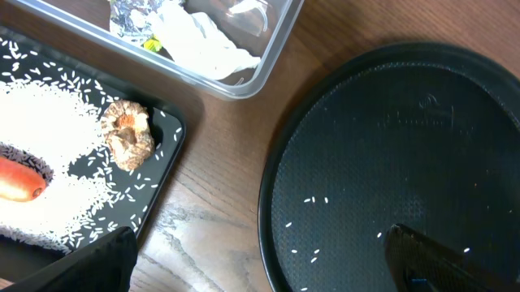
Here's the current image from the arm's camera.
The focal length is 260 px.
Measured from the fingertips, the carrot is 247 millimeters away.
Right now, the white tissue is 201 millimeters from the gripper tips.
